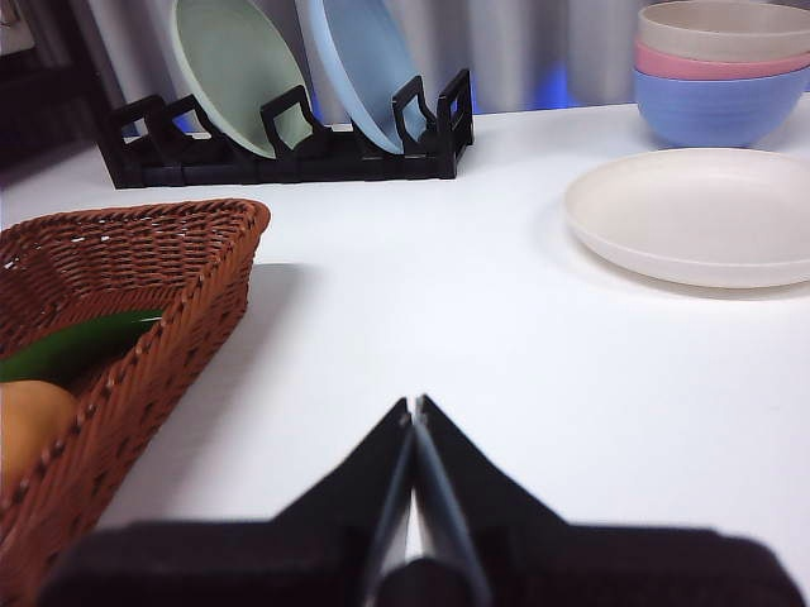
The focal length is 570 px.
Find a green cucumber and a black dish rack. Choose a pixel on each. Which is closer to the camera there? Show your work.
Green cucumber: at (79, 344), depth ≈ 31.6 cm
Black dish rack: at (317, 167), depth ≈ 60.1 cm
Depths: 31.6 < 60.1
Closer: green cucumber
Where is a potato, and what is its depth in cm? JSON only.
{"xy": [28, 417], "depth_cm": 22.5}
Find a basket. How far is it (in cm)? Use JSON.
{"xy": [119, 272], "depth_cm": 41.3}
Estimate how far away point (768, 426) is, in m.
0.252
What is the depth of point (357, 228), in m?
0.496
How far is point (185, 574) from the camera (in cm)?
5.2
